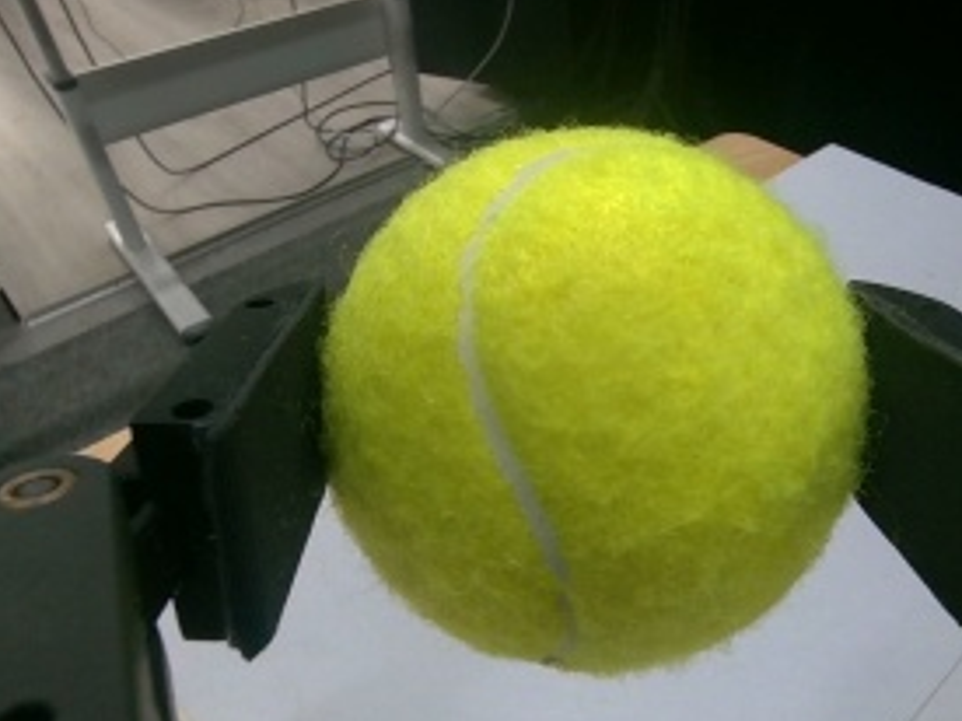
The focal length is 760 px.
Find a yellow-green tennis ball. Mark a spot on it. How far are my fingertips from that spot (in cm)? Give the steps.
Where the fingertips would meet: pixel (567, 366), depth ≈ 10.8 cm
Yellow-green tennis ball: pixel (592, 348), depth ≈ 7.8 cm
Forward = object depth - fingertip depth = 7.8 - 10.8 = -3.0 cm
Right of the fingertips ≈ 0.1 cm
Down from the fingertips ≈ -0.1 cm
Distance = √(forward² + right² + down²) = √((-3.0)² + 0.1² + (-0.1)²) = 3.0 cm
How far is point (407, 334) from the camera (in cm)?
8.4
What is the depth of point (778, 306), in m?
0.084
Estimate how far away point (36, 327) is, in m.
1.558
